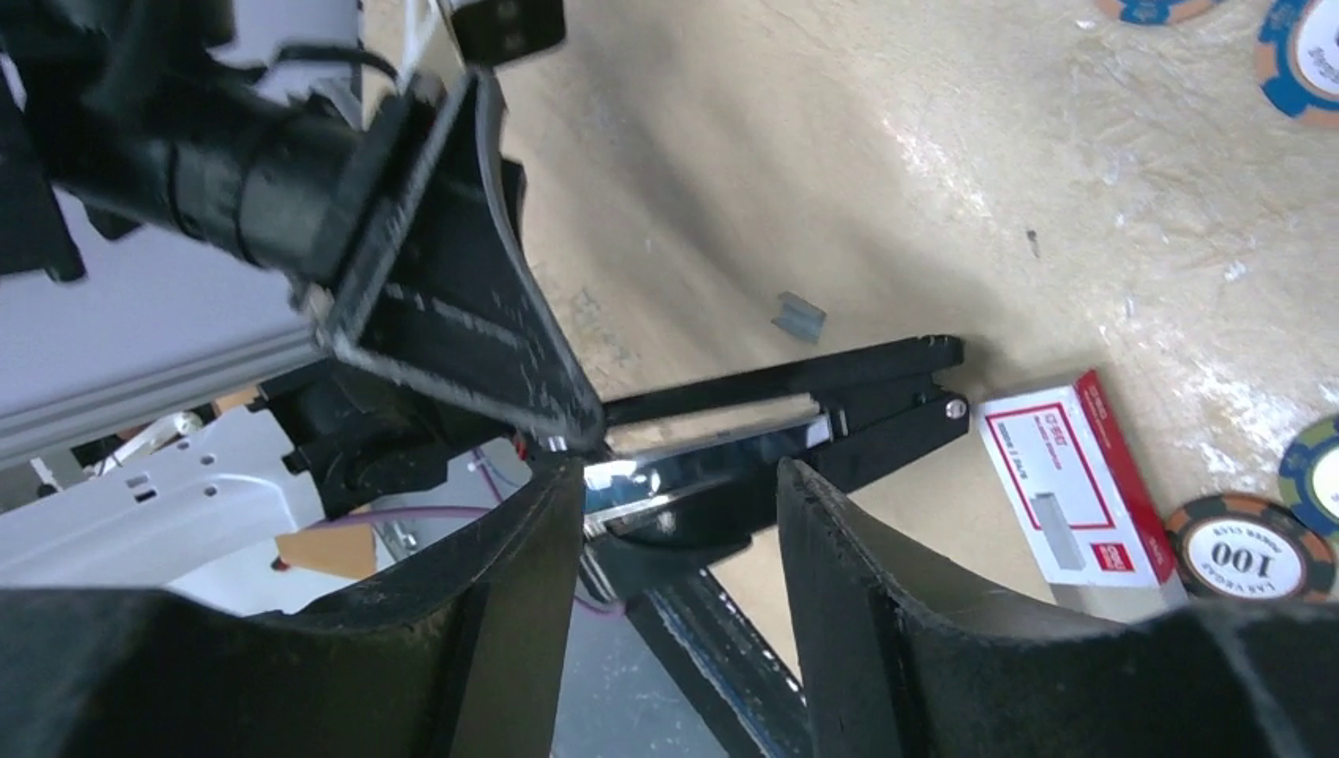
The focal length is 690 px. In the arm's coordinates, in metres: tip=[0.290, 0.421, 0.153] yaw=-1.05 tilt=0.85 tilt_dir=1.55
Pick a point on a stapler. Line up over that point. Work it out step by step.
Stapler: pixel (821, 412)
Spot straight below the gripper: (917, 368)
Offset right in the image: about -0.017 m
Offset up in the image: about -0.011 m
Image right, in the arm's axes = (cos(yaw), sin(yaw)) = (cos(-1.05), sin(-1.05)) = (0.498, -0.867)
Image up, in the arm's axes = (-sin(yaw), cos(yaw)) = (0.867, 0.498)
Move = offset right * image right + offset up * image up = -0.017 * (0.498, -0.867) + (-0.011) * (0.867, 0.498) = (-0.018, 0.009) m
New position = tip + move = (0.290, 0.421) + (-0.018, 0.009) = (0.272, 0.430) m
Length of the move = sqrt((-0.018)^2 + 0.009^2) = 0.02012 m
Lined up to begin with (within 0.02 m)? 0.02012 >= 0.02, so no
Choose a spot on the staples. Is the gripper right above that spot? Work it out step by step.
Staples: pixel (801, 318)
Spot straight below the gripper: (917, 368)
Offset right in the image: about -0.066 m
Offset up in the image: about -0.005 m, ignoring height (the point only appears above the landing spot because of the viewpoint)
Image right, in the arm's axes = (cos(yaw), sin(yaw)) = (cos(-1.05), sin(-1.05)) = (0.498, -0.867)
Image up, in the arm's axes = (-sin(yaw), cos(yaw)) = (0.867, 0.498)
Move = offset right * image right + offset up * image up = -0.066 * (0.498, -0.867) + (-0.005) * (0.867, 0.498) = (-0.037, 0.055) m
New position = tip + move = (0.290, 0.421) + (-0.037, 0.055) = (0.253, 0.476) m
Length of the move = sqrt((-0.037)^2 + 0.055^2) = 0.066 m
Lined up (within 0.02 m)? 0.066 >= 0.02, so no
